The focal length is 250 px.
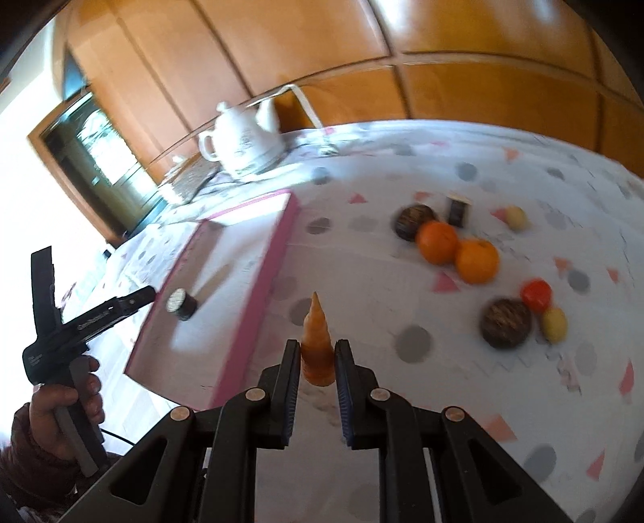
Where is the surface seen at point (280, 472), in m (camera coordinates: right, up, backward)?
(-0.027, -0.142, -0.141)

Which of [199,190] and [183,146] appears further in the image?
[183,146]

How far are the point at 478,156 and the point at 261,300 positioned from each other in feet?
1.073

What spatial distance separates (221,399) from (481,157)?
0.400m

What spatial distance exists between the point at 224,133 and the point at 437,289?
0.499 meters

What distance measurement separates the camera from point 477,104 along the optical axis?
0.270 metres

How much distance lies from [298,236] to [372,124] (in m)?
0.297

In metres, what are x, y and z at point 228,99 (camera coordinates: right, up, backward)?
(-0.244, 0.501, -0.519)

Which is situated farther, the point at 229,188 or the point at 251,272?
the point at 229,188

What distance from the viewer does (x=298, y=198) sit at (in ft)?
1.172

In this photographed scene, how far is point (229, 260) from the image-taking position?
32.5 cm

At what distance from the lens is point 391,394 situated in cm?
7.5

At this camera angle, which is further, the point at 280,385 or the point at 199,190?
the point at 199,190

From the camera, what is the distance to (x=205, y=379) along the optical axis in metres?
0.216

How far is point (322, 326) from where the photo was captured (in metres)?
0.115

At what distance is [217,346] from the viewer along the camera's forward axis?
0.237 metres

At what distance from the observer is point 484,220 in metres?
0.218
